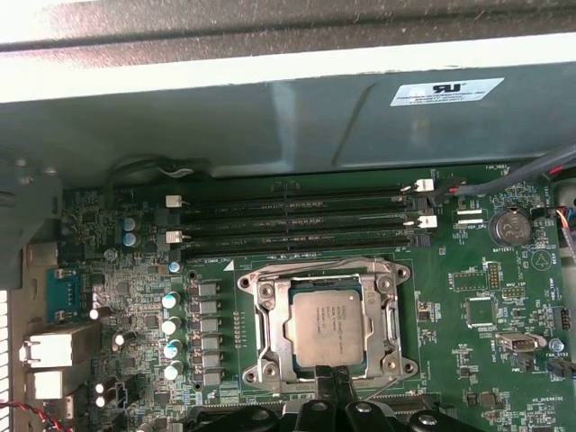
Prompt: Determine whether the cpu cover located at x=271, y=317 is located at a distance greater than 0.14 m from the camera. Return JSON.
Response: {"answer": true}

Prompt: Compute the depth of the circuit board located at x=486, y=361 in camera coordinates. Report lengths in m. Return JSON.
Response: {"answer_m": 0.209}

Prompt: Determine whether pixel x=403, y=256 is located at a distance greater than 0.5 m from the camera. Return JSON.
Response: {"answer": false}

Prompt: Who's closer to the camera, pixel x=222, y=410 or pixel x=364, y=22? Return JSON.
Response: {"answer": "pixel x=364, y=22"}

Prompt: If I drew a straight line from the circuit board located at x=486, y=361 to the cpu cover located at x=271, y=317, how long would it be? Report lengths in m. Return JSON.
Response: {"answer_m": 0.130}

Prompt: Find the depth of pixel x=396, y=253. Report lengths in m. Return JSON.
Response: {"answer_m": 0.213}

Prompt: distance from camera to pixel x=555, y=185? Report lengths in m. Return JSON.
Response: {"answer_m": 0.213}

